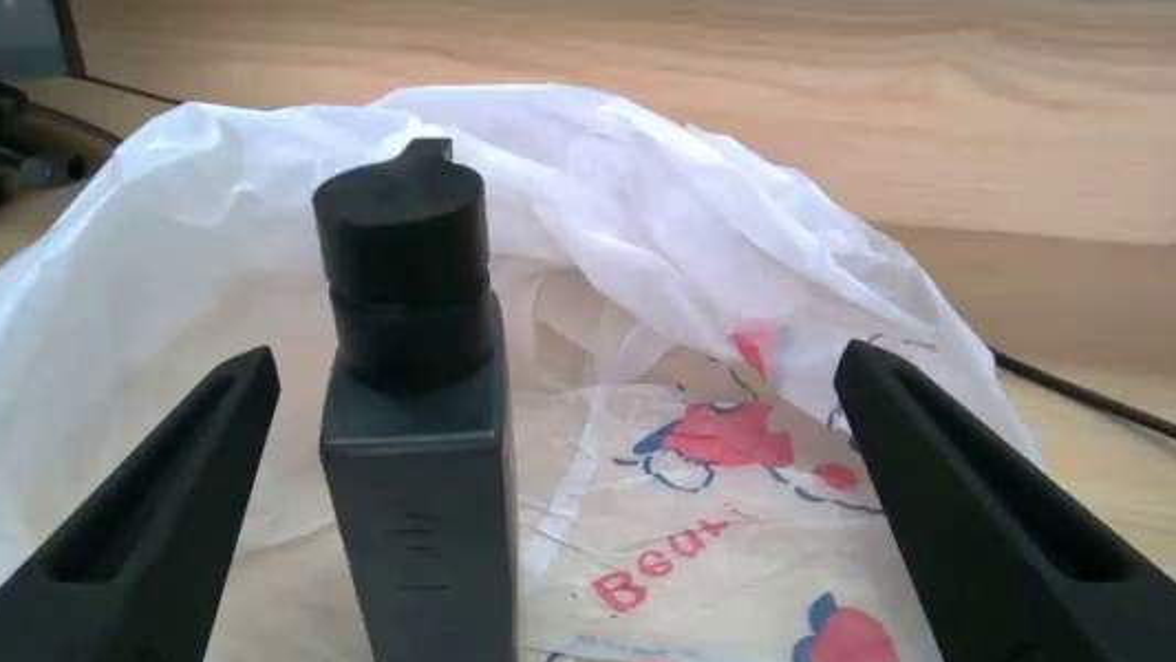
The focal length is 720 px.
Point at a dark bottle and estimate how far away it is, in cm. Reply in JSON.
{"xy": [415, 422], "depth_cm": 13.0}
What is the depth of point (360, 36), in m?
0.442
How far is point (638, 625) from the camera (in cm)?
20.9
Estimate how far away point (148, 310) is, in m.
0.184
